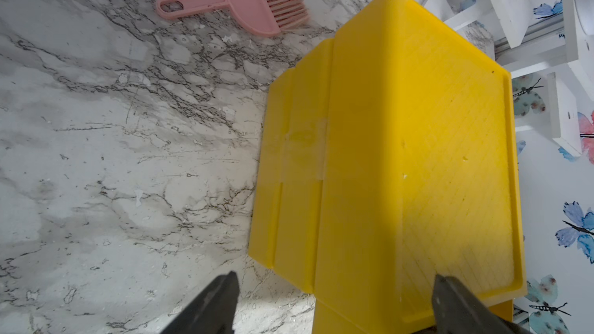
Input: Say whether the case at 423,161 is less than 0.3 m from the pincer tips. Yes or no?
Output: Yes
